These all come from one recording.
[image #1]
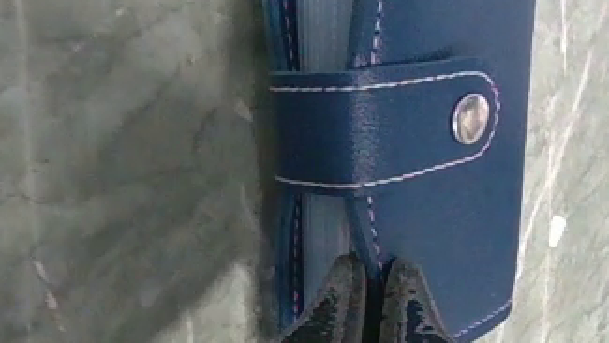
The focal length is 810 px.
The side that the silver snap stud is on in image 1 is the right.
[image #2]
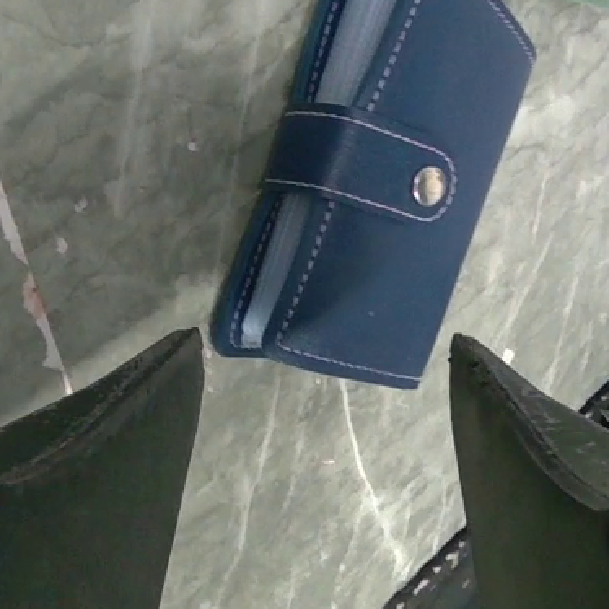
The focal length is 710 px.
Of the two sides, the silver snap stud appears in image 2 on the right.
